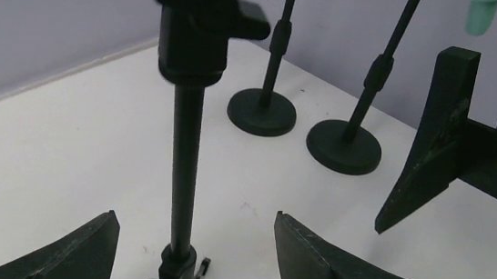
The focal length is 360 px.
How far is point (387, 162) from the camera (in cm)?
52.4
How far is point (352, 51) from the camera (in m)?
0.642
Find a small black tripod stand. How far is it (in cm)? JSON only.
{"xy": [203, 14], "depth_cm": 7.9}
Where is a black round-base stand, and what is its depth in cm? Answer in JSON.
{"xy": [357, 156], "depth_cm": 50.4}
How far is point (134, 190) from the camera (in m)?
0.438
